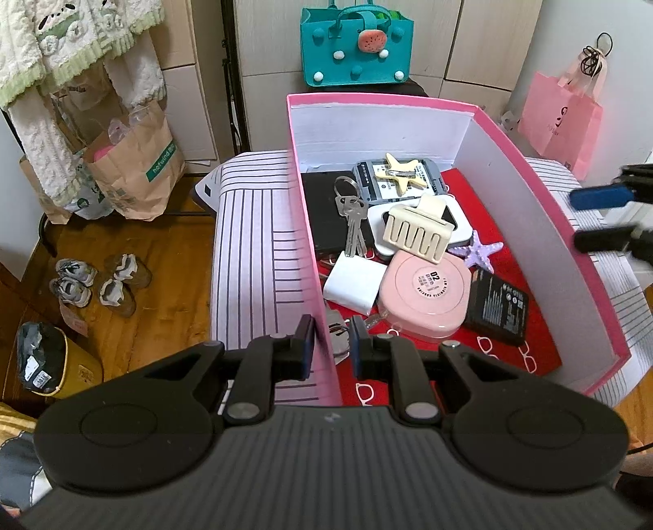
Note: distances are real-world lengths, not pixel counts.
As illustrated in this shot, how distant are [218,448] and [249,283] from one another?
22.3cm

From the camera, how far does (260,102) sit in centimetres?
94.1

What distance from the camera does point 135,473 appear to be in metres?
0.035

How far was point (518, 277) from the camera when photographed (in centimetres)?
24.7

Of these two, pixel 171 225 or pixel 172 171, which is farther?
pixel 171 225

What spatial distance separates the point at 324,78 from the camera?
2.414 feet

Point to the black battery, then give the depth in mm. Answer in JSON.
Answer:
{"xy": [498, 306], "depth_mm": 212}

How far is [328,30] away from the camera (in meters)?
0.612

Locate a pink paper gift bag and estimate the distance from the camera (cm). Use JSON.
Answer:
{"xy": [559, 118], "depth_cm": 70.2}

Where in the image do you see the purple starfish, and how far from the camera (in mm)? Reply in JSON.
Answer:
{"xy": [482, 255], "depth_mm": 253}

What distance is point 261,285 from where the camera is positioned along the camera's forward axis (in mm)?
264

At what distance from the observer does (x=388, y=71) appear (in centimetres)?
74.3

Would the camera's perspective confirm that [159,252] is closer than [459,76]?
No

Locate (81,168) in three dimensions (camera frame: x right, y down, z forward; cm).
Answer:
(-82.4, -27.5, 73.1)

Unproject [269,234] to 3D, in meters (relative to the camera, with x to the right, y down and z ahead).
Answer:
(-0.060, -0.017, 0.296)

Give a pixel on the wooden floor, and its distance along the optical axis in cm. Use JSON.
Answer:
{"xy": [164, 301], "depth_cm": 94.0}

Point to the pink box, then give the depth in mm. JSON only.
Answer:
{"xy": [567, 230], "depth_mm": 188}

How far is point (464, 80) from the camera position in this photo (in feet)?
3.095

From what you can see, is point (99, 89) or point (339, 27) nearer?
point (339, 27)

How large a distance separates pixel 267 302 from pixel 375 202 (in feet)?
0.468

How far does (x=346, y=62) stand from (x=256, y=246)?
663mm

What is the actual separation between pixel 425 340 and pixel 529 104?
1.040 metres

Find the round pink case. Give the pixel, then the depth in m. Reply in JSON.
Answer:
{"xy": [423, 293], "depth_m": 0.224}
